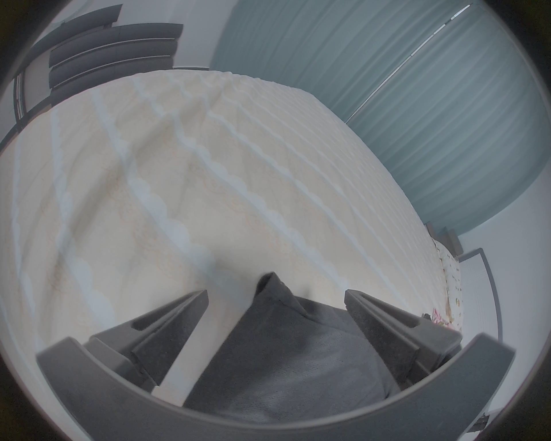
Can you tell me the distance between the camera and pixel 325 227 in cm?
18.6

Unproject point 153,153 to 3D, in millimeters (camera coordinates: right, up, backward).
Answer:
(-119, 66, -113)

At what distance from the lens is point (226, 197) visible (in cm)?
13.5

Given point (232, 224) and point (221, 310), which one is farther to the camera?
point (232, 224)

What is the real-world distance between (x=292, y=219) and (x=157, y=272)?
0.438ft

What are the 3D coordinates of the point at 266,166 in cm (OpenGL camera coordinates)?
(-1.0, 7.0, -18.6)

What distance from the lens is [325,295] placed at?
138 mm

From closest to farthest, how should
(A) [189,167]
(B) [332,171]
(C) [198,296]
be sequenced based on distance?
(C) [198,296] < (A) [189,167] < (B) [332,171]

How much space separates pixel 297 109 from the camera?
0.407 metres

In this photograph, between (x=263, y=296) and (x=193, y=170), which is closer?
(x=263, y=296)

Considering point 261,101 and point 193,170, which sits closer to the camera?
point 193,170

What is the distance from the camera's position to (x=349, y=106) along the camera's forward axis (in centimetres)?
93.6

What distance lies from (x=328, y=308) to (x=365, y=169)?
19.71 inches

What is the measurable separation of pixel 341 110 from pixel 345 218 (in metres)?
1.257

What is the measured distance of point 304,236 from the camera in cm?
16.1

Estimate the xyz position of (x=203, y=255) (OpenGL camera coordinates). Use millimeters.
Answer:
(-53, -26, -103)

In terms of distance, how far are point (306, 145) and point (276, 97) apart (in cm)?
25.3

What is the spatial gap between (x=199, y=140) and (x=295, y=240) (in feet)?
0.521

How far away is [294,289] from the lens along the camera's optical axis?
0.125m

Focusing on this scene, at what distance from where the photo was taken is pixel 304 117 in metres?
0.394

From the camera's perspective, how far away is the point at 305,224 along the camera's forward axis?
170 mm

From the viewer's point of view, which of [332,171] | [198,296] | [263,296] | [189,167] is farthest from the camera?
[332,171]

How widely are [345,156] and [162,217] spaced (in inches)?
18.07
